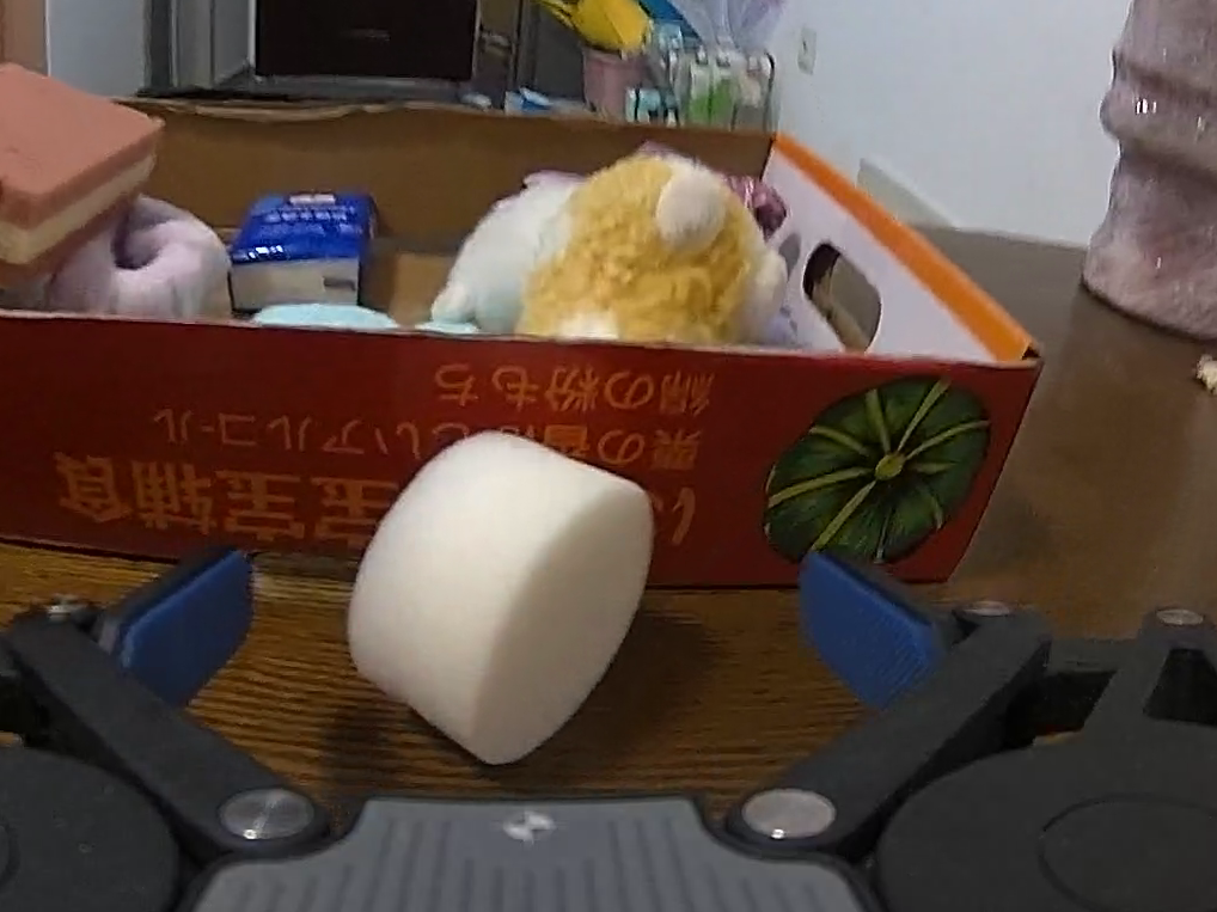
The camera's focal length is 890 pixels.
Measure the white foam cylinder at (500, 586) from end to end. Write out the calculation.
Actual size ≈ 5.5 cm
Edge pixels: (412, 709), (588, 465)
Apparent size = √((588 − 412)² + (709 − 465)²) = 301 px
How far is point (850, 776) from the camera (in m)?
0.06
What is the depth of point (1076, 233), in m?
0.85
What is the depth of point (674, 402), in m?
0.19
